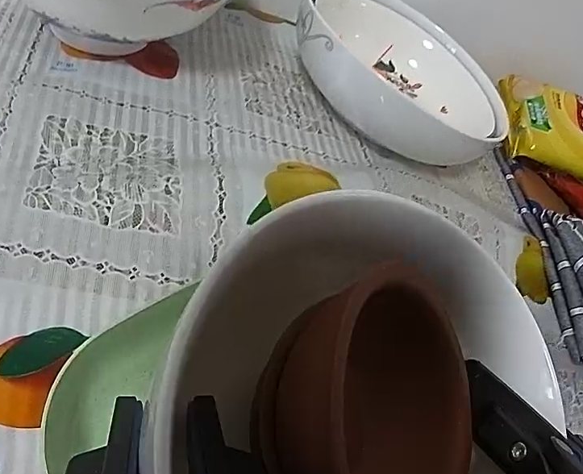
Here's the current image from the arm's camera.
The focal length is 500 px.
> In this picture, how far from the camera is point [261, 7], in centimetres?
roughly 42.7 cm
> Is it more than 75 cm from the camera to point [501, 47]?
no
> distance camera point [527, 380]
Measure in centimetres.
roughly 13.5 cm
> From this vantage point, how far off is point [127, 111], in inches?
roughly 10.9 in
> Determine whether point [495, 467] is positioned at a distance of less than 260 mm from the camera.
yes
